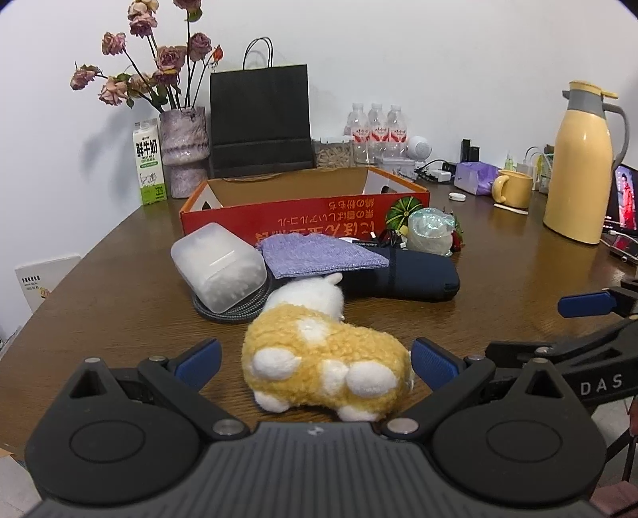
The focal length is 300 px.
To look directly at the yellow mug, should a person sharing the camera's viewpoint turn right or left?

Right.

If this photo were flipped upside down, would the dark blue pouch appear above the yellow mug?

Yes.

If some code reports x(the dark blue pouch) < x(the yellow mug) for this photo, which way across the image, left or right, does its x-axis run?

Right.

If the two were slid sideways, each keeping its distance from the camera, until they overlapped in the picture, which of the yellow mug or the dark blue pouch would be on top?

The dark blue pouch.

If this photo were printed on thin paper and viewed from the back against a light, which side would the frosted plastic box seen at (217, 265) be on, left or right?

Right.

